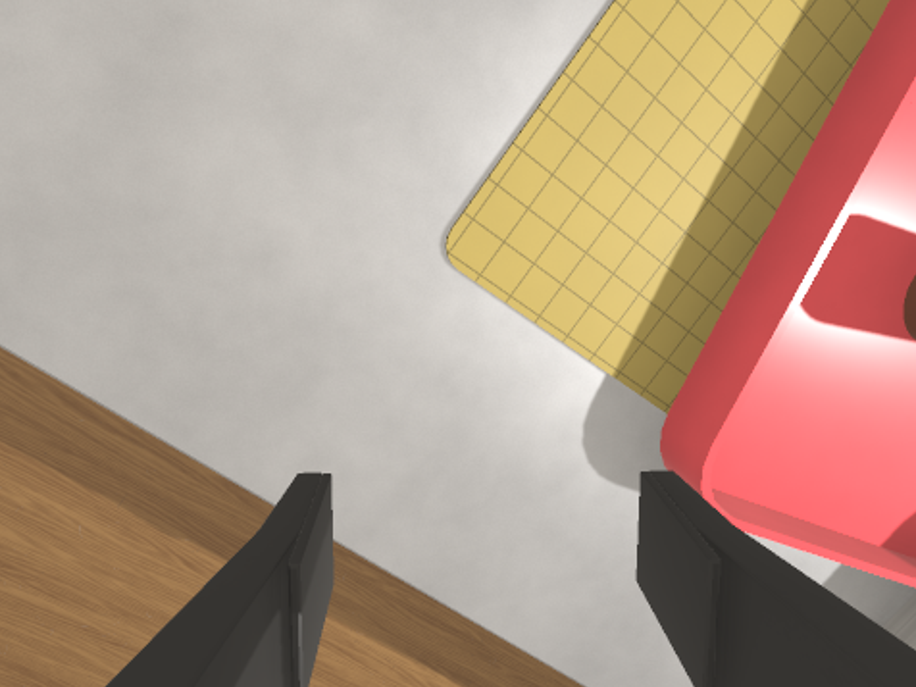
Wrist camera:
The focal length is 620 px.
distance, fingertips to the tray at pixel (x=849, y=370):
0.288 m
lateral and vertical fingertip move to the spot at (x=337, y=168):
0.047 m left, 0.076 m up
the spot at (x=863, y=457) separation from fingertips:
0.318 m
the spot at (x=337, y=168) camera distance:
0.245 m
